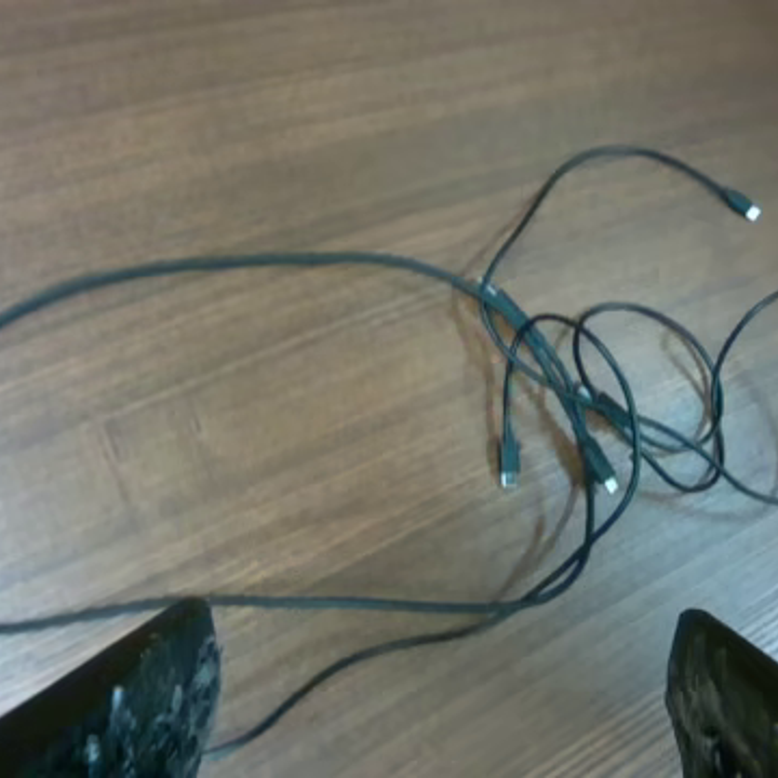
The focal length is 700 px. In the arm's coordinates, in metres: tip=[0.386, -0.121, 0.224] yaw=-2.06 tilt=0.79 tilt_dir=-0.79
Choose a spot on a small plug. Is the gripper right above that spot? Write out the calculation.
Small plug: pixel (738, 202)
Going straight down, the gripper lands at: (294, 609)
Gap right in the image: about 0.269 m
Gap up in the image: about 0.259 m
Image right, in the arm's axes = (cos(yaw), sin(yaw)) = (cos(-2.06), sin(-2.06)) = (-0.470, -0.883)
Image up, in the arm's axes = (-sin(yaw), cos(yaw)) = (0.883, -0.470)
Move = gap right * image right + gap up * image up = 0.269 * (-0.470, -0.883) + 0.259 * (0.883, -0.470) = (0.102, -0.359) m
Goal = tip + move = (0.386, -0.121) + (0.102, -0.359) = (0.488, -0.480) m
Distance to move = sqrt(0.102^2 + (-0.359)^2) = 0.373 m
Lined up (within 0.02 m)? 0.373 >= 0.02, so no
